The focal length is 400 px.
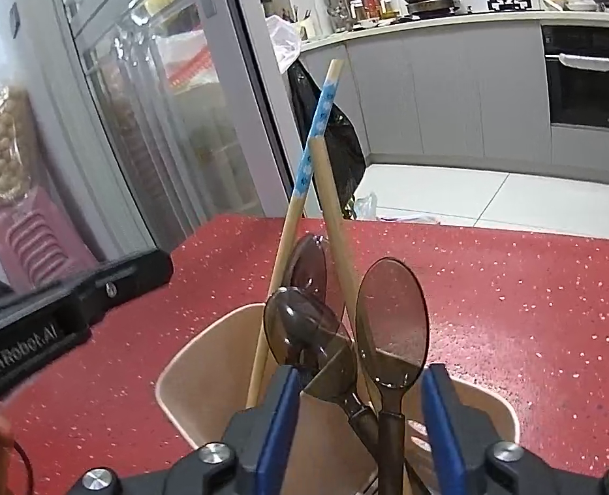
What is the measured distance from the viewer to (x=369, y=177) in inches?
84.83

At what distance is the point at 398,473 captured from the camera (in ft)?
0.418

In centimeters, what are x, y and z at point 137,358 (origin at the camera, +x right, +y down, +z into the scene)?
(-19.7, 12.3, 42.5)

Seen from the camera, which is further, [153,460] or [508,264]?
[508,264]

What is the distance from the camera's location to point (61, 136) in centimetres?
105.0

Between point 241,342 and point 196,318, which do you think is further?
point 196,318

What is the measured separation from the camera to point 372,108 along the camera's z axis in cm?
208.5

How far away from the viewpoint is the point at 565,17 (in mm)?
1164

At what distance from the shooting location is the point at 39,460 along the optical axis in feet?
1.054

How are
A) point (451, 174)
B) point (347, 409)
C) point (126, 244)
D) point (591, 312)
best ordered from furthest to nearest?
point (451, 174), point (126, 244), point (591, 312), point (347, 409)

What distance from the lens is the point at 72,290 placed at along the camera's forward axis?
12.1 cm

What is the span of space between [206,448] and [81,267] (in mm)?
1525

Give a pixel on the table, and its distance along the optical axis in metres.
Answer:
(598, 340), 0.251 metres

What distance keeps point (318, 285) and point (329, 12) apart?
7.901 ft

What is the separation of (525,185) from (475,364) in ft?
5.341

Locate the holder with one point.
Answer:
(187, 392)

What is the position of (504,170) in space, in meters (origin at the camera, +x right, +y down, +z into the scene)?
(0.959, -0.393, 1.756)

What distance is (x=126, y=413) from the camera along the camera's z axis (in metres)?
0.350

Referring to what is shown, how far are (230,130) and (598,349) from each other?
0.742m
